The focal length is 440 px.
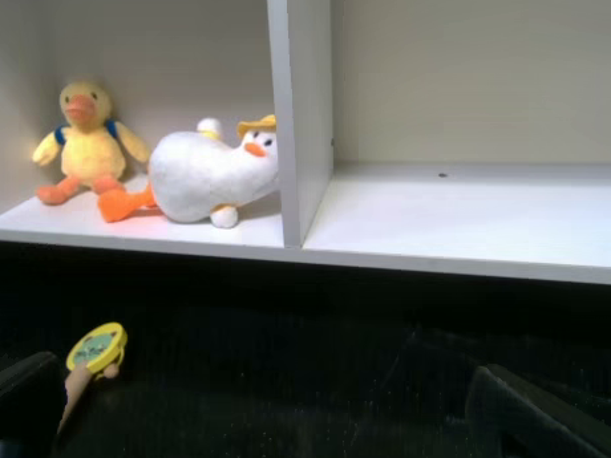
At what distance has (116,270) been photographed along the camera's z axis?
472 millimetres

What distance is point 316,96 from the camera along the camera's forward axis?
359 mm

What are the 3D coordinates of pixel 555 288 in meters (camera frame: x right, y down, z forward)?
(0.222, 0.053, 0.405)

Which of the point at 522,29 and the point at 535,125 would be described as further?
the point at 535,125

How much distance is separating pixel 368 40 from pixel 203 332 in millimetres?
318

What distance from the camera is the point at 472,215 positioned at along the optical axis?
36.2cm

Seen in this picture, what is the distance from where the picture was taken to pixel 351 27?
42.7cm

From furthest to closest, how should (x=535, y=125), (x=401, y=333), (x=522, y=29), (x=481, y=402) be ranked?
(x=535, y=125), (x=522, y=29), (x=401, y=333), (x=481, y=402)

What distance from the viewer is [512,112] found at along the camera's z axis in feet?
1.440

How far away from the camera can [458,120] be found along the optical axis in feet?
1.480

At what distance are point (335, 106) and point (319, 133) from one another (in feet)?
0.316

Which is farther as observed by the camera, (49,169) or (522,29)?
(49,169)

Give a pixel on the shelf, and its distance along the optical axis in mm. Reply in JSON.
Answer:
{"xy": [513, 215], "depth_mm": 359}

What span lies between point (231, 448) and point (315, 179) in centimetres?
21.1

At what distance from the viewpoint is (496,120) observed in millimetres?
445

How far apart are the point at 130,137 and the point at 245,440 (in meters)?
0.352

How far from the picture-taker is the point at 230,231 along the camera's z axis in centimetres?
35.1

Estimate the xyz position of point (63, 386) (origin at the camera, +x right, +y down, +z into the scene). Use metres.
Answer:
(-0.055, 0.036, 0.094)
